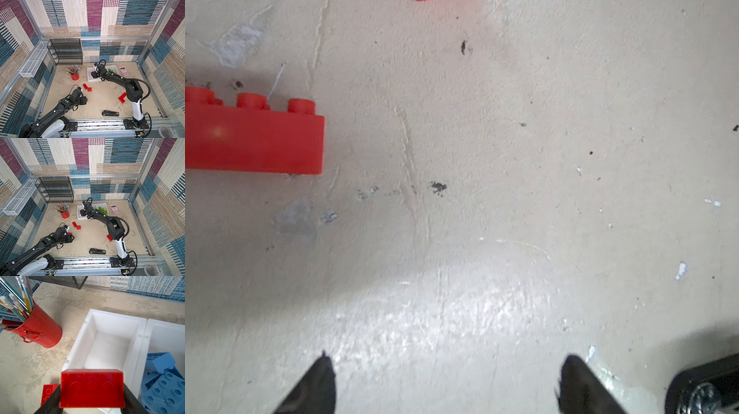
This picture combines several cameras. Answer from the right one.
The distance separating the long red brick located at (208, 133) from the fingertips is 97 mm.
